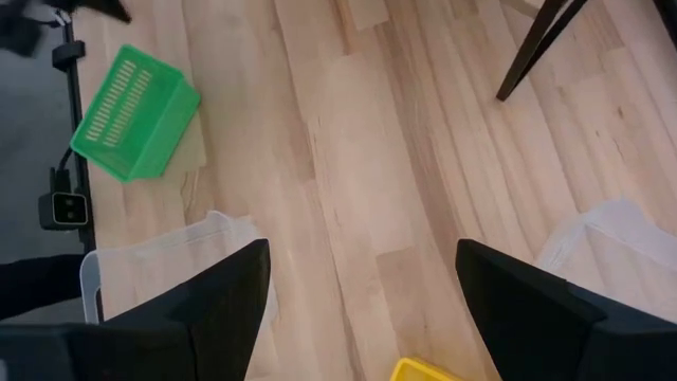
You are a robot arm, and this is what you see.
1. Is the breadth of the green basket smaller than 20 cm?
yes
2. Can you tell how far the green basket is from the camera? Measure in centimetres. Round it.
48 cm
